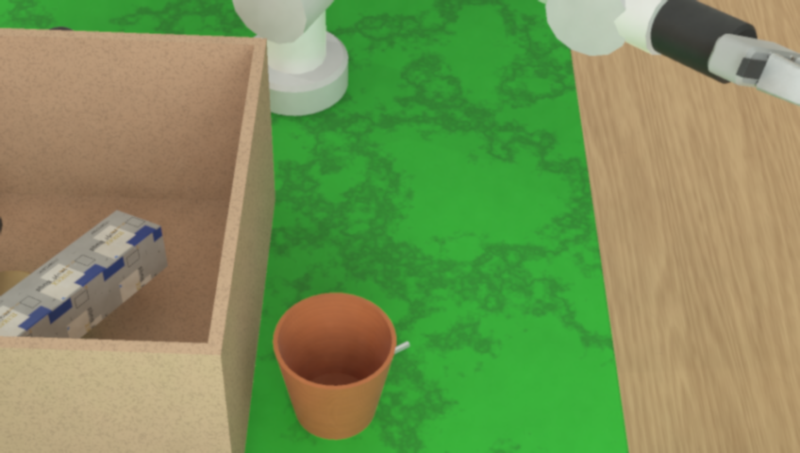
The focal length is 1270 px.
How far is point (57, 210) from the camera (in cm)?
105.3
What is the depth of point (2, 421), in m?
0.799
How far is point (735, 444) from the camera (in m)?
1.825
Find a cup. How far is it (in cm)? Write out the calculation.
Location: (335, 357)
Edge pixels: (319, 295), (363, 428)
Size in the image = √((363 − 319)² + (428 − 295)²) = 140 px
Real size ≈ 10.0 cm
Depth = focal length × real size / size in the image = 1270 × 10.0 / 140 = 90.7 cm
